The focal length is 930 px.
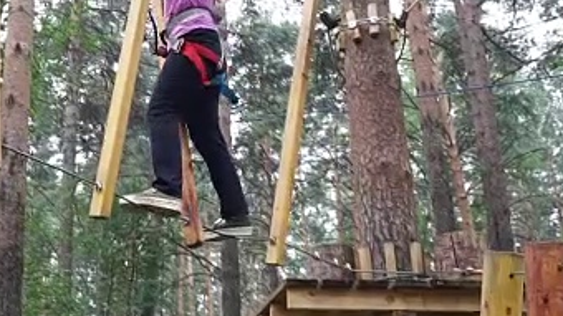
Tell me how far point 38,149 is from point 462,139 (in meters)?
8.61

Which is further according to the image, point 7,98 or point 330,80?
point 330,80

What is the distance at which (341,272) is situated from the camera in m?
4.78

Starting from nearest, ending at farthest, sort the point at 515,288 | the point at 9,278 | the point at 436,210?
1. the point at 515,288
2. the point at 9,278
3. the point at 436,210

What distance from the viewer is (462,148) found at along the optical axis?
684 inches

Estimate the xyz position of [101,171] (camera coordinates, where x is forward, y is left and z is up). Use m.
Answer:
(3.23, 0.63, -0.05)

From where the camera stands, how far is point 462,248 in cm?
515

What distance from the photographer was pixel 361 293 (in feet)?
15.4

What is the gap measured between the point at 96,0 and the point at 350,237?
796 centimetres

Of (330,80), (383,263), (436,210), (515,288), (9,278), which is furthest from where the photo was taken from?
(330,80)

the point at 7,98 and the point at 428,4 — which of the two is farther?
the point at 428,4

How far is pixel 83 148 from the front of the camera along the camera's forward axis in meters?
17.7

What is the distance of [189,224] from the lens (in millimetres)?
4244

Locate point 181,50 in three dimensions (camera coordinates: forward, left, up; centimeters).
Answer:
(388, 42, 45)

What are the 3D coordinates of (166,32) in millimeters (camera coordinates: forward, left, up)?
(3974, 497, 545)

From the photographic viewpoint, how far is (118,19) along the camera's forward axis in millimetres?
15826

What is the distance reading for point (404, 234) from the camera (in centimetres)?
524

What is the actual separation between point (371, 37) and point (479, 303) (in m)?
1.71

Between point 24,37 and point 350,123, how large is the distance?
4108mm

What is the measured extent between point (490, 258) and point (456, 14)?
13.7 m

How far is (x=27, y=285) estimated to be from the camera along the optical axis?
429 inches

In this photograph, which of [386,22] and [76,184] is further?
[76,184]

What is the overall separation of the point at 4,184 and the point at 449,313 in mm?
4726
